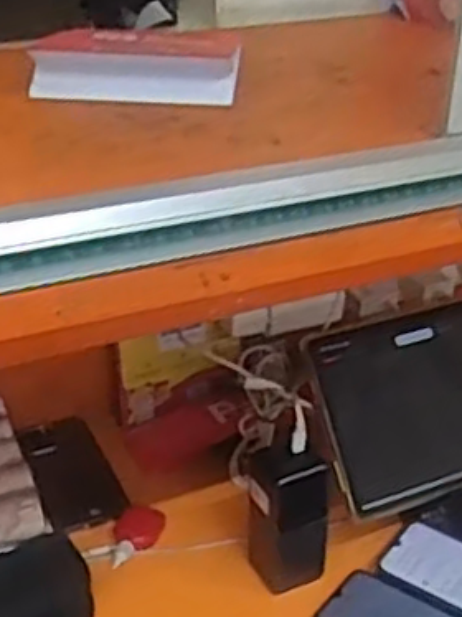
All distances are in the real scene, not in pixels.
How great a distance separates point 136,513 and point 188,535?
0.060 metres

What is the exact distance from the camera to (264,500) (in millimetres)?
776

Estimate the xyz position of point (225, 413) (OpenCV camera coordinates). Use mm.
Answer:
(-6, 110, 985)

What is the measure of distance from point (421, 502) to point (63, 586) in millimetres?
356

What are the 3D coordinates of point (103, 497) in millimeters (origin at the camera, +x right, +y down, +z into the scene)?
(-125, 185, 923)

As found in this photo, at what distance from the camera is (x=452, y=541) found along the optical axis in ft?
2.762

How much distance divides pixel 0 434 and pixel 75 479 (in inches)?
3.60

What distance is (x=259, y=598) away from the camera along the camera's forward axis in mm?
798

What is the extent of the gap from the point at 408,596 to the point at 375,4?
570 mm

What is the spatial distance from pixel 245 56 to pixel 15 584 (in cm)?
42.7

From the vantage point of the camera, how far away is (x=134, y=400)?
3.264 feet

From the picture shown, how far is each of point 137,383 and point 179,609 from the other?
0.266 m

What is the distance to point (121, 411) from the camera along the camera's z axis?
101.9cm

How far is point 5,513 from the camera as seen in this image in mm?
797

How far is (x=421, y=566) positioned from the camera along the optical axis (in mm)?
812

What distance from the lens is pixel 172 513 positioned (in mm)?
891

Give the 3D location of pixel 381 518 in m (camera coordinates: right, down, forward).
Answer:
(0.143, 0.199, 0.884)

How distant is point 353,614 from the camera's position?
2.534 feet
